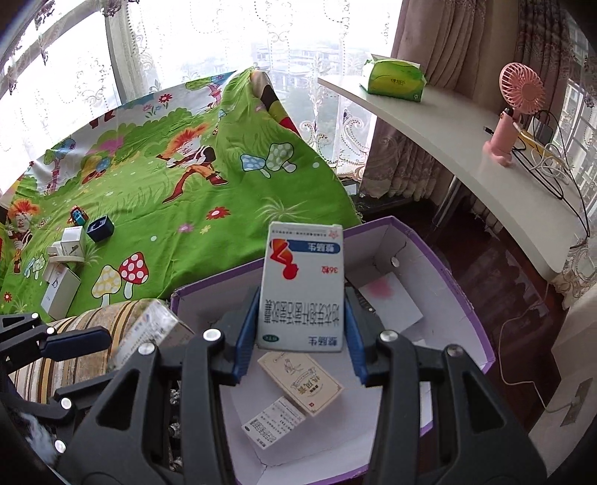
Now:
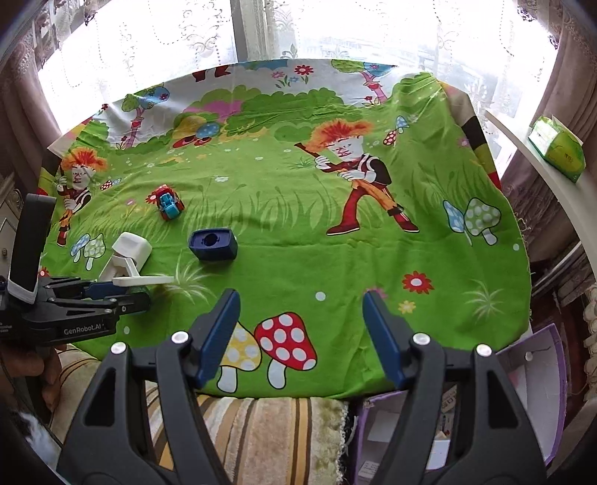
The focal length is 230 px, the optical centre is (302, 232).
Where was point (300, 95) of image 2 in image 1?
[162, 119]
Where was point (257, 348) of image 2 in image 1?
[119, 278]
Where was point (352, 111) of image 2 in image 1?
[197, 119]
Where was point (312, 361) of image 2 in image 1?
[146, 276]
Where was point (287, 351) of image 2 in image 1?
[134, 275]
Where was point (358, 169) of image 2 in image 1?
[194, 158]
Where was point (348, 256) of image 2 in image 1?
[173, 211]
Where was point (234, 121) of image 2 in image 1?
[119, 152]
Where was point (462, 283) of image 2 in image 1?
[255, 204]
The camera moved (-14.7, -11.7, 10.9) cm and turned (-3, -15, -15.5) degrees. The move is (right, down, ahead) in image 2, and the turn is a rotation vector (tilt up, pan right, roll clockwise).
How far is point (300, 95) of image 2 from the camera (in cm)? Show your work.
Same point in image 1: (162, 119)
Lens distortion: too large to triangulate
Depth ≈ 43.8 cm
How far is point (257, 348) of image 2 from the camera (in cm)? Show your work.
Same point in image 1: (119, 278)
Lens distortion: too large to triangulate
Depth ≈ 18.9 cm
